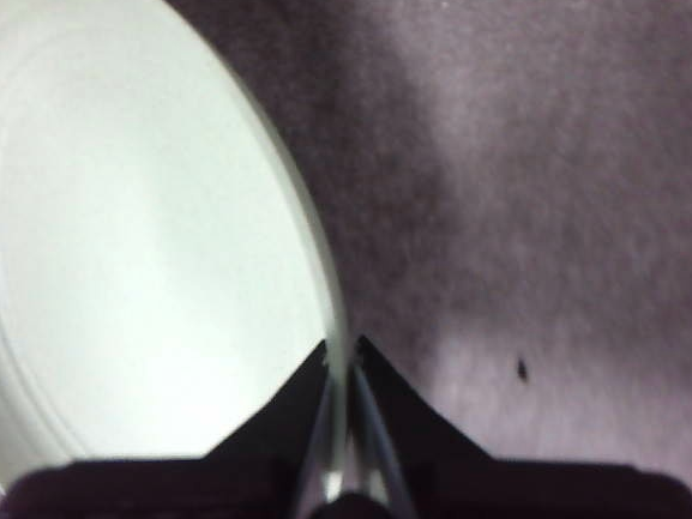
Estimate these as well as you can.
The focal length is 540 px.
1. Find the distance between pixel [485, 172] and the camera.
That's 13.3 centimeters.
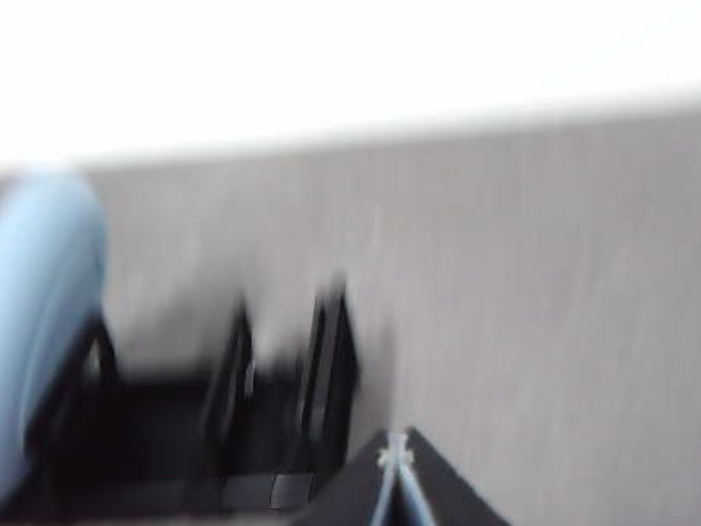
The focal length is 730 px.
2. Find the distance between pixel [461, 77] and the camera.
That's 78.4 centimeters.
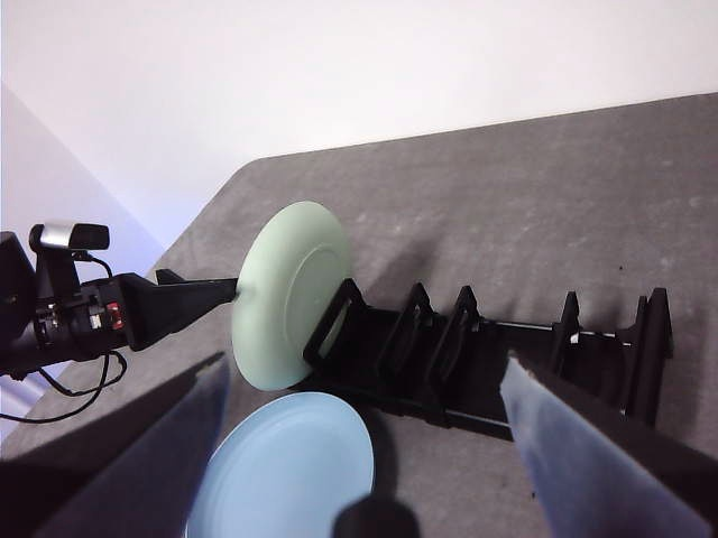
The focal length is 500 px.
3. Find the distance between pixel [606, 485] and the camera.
That's 8.7 centimeters.
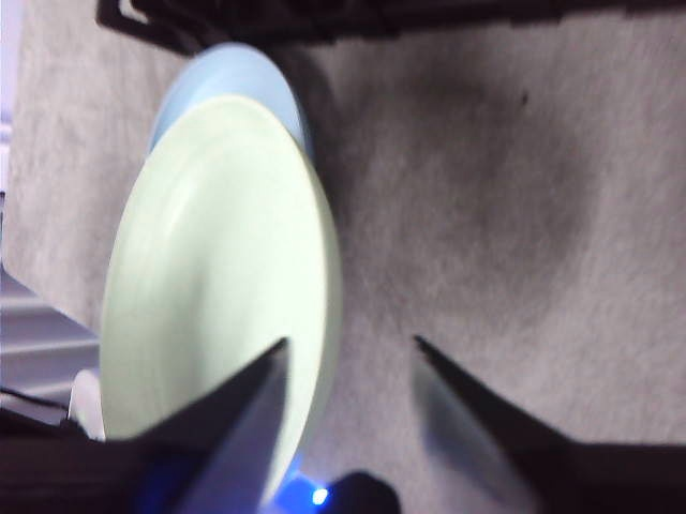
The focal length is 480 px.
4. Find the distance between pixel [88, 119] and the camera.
That's 56.3 centimeters.
